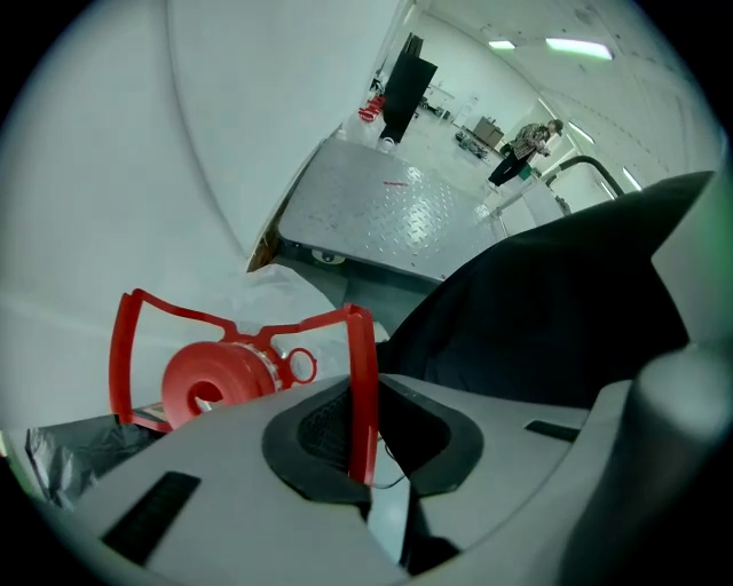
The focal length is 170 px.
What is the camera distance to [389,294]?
688 mm

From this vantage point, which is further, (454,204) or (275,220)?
(454,204)

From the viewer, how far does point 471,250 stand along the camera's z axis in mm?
677

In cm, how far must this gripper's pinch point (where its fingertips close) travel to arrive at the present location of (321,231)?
47.2

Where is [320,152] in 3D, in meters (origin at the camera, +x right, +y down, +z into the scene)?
(-0.194, -0.595, 0.604)

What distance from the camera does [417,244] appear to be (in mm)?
583

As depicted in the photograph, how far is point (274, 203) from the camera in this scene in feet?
1.618

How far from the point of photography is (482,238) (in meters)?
0.742

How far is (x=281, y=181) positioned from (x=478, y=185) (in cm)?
293.2

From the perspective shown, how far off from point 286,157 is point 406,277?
2.089ft

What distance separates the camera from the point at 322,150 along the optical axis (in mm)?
613

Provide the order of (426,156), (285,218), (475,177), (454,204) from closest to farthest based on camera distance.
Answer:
(285,218)
(454,204)
(426,156)
(475,177)

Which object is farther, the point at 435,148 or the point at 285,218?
the point at 435,148

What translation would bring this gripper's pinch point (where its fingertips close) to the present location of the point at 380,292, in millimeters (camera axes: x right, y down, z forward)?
(51, -53, 570)

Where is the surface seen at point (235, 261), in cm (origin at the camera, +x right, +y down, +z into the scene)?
(-34.3, -8.2, 39.0)

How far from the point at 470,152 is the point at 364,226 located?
4298 millimetres

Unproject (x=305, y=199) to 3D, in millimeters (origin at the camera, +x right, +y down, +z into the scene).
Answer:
(-199, -305, 512)

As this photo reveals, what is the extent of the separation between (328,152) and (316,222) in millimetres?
403

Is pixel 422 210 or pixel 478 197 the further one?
pixel 478 197

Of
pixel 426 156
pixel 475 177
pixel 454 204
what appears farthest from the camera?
pixel 475 177

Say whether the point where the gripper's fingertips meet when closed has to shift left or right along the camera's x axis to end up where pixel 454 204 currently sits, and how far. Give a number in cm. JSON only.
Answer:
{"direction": "right", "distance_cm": 43.0}

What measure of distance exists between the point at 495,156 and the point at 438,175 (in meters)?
4.717

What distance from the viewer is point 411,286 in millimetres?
727

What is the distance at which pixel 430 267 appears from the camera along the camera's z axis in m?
0.570

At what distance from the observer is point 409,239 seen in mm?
578

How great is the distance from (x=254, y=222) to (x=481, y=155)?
4840 millimetres
